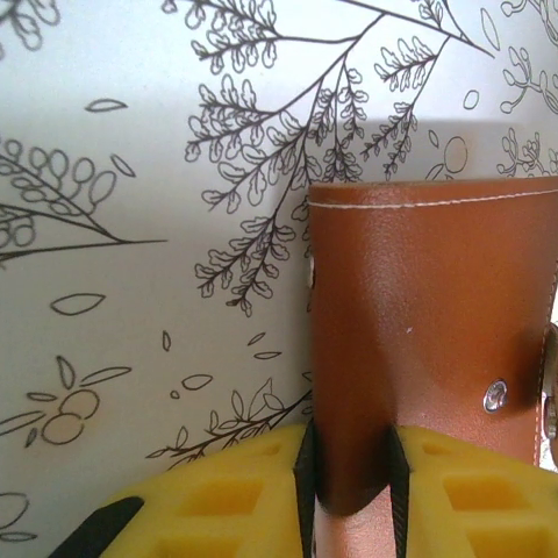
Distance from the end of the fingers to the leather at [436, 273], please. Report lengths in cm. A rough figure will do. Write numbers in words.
Four centimetres
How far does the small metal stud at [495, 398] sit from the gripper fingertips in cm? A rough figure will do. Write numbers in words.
Four centimetres
